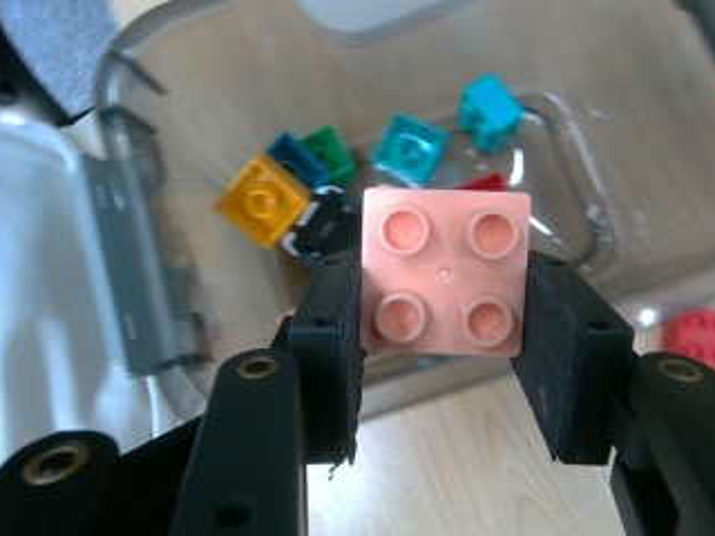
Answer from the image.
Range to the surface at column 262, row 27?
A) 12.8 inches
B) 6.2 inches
A)
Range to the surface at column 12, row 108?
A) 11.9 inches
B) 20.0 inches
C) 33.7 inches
B)
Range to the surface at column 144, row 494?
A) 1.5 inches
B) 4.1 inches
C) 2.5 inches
C)
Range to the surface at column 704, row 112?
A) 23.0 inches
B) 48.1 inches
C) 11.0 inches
C)
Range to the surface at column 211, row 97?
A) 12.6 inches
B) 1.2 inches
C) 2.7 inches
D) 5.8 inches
A)
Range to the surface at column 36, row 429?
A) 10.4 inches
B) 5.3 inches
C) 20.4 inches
A)
